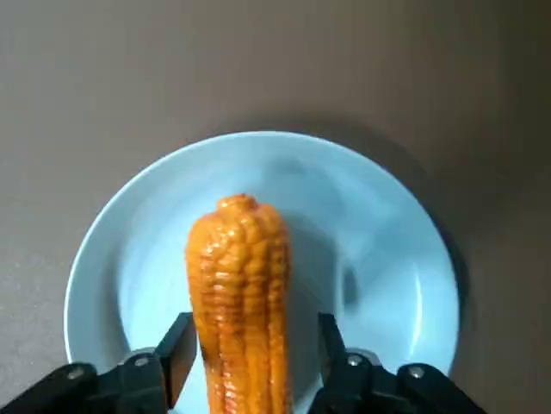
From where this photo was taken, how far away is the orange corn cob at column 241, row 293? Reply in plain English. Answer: It's 13.1 cm away.
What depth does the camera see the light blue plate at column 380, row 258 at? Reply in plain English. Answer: I'd estimate 17.2 cm.
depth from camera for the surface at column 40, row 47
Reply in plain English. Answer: 15.4 cm from the camera.
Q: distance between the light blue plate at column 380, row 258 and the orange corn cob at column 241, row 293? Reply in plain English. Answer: Estimated: 7.9 cm.
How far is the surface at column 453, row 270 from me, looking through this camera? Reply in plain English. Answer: Estimated at 16.4 cm.
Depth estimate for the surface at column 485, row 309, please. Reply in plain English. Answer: Its depth is about 18.3 cm.
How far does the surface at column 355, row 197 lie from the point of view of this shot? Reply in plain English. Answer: Around 16.5 cm.
